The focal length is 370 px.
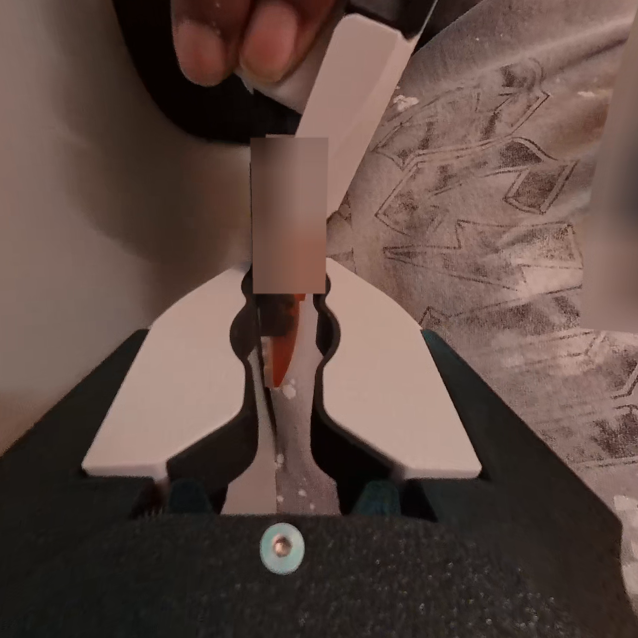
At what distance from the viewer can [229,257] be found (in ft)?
0.820

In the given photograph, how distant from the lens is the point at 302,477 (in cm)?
26.6

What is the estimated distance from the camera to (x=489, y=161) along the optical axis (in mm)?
245

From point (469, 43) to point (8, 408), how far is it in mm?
335

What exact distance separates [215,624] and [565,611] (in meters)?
0.043

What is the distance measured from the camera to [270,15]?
73mm

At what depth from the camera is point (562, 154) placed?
23.3 centimetres

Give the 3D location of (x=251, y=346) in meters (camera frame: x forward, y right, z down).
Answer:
(0.109, -0.021, 0.007)

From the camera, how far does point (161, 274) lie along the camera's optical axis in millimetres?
185

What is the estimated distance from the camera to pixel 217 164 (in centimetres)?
24.4

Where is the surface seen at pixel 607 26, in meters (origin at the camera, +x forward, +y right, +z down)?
(0.231, 0.175, -0.181)

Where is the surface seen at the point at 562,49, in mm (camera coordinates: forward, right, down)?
(240, 154, -174)

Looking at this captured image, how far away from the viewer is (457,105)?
10.07 inches

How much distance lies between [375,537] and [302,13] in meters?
0.096

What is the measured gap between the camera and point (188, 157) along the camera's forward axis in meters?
0.214

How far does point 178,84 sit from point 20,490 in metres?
0.206

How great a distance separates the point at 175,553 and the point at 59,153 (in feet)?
0.510

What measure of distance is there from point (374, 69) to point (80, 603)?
98 millimetres
